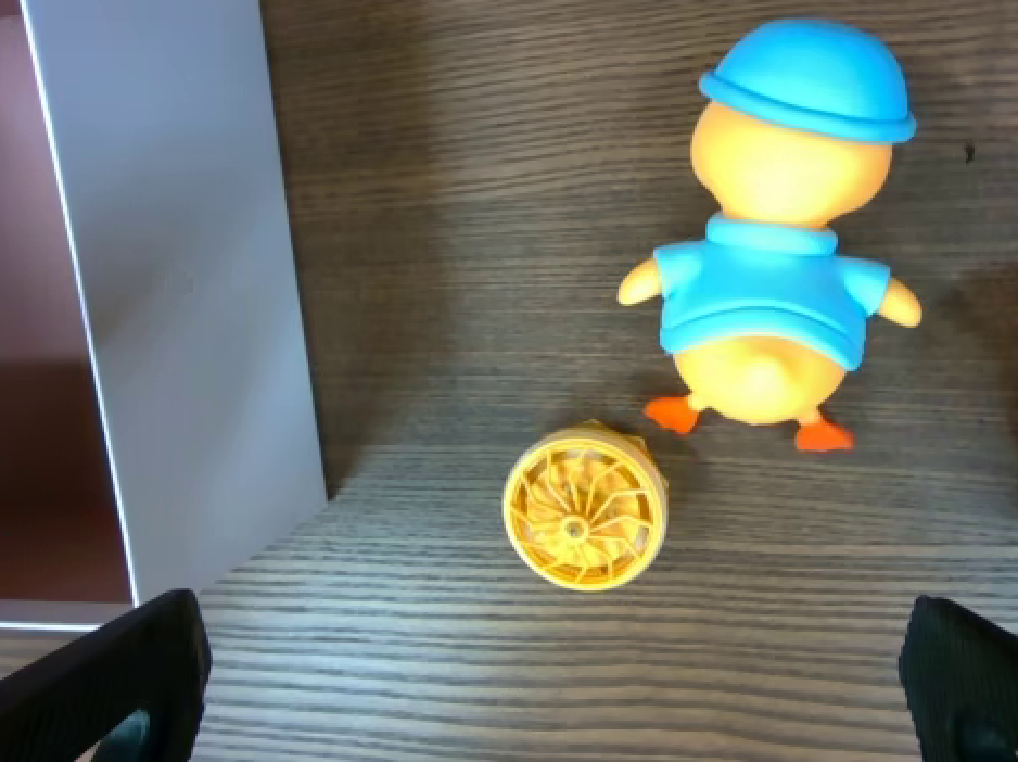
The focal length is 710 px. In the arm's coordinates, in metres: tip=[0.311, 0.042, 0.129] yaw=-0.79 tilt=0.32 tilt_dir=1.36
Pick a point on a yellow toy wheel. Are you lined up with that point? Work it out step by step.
Yellow toy wheel: at (589, 489)
Going straight down, the gripper lands at: (639, 405)
Gap right in the image ≈ -0.013 m
Gap up in the image ≈ -0.022 m
Image right, in the arm's axes = (cos(yaw), sin(yaw)) = (cos(-0.79), sin(-0.79)) = (0.704, -0.710)
Image up, in the arm's axes = (-sin(yaw), cos(yaw)) = (0.710, 0.704)
Move = gap right × image right + gap up × image up = -0.013 × (0.704, -0.710) + (-0.022) × (0.710, 0.704) = (-0.025, -0.006) m
Target = tip + move = (0.311, 0.042) + (-0.025, -0.006) = (0.286, 0.036) m
Distance to move = √((-0.025)² + (-0.006)²) = 0.026 m
Lined up (within 0.02 m)? 0.026 ≥ 0.02, so no
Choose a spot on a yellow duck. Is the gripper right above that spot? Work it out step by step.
Yellow duck: at (771, 302)
Going straight down, the gripper lands at: (639, 405)
Gap right in the image ≈ 0.035 m
Gap up in the image ≈ 0.038 m
Image right, in the arm's axes = (cos(yaw), sin(yaw)) = (cos(-0.79), sin(-0.79)) = (0.704, -0.710)
Image up, in the arm's axes = (-sin(yaw), cos(yaw)) = (0.710, 0.704)
Move = gap right × image right + gap up × image up = 0.035 × (0.704, -0.710) + 0.038 × (0.710, 0.704) = (0.052, 0.002) m
Target = tip + move = (0.311, 0.042) + (0.052, 0.002) = (0.363, 0.044) m
Distance to move = √(0.052² + 0.002²) = 0.052 m
Lined up (within 0.02 m)? 0.052 ≥ 0.02, so no
